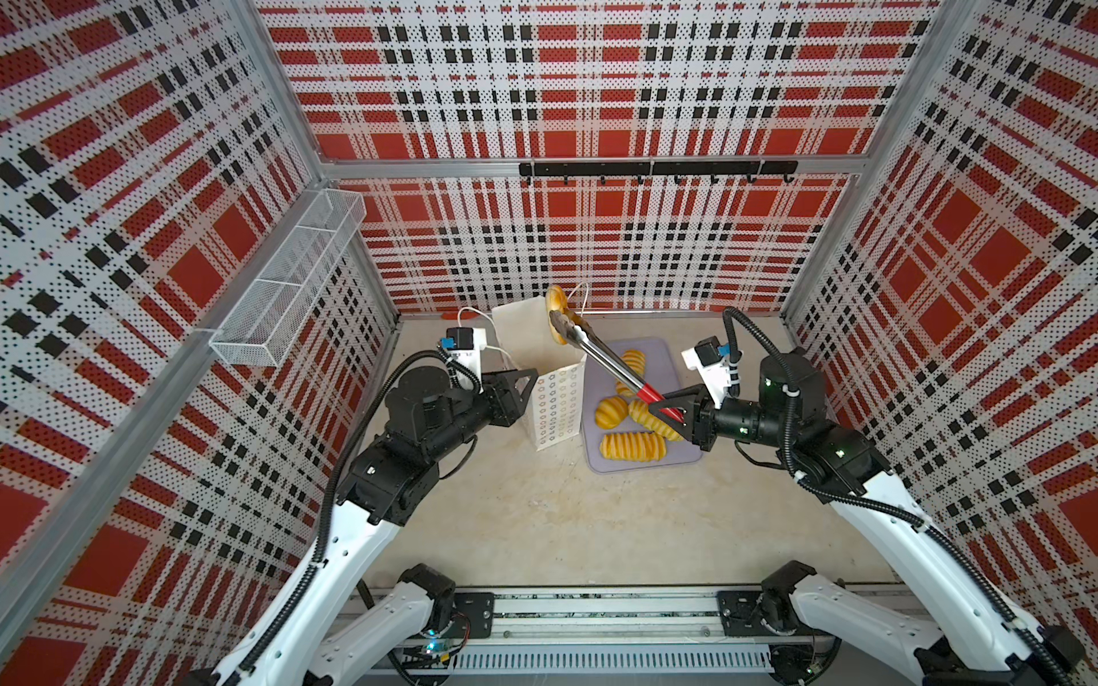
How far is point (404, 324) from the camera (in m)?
1.220
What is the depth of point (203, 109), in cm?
64.8
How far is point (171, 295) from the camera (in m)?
0.593
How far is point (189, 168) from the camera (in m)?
0.620
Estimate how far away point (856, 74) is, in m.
0.792
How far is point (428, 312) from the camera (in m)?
1.269
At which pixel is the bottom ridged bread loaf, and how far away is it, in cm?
(618, 446), 91.9 cm
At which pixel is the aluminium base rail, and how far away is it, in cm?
(531, 631), 74.1 cm
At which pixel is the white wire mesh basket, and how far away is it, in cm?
(262, 327), 69.6 cm
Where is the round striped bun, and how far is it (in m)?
(611, 410), 0.975 m
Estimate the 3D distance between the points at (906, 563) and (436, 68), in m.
1.019
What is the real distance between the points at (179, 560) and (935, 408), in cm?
125.7
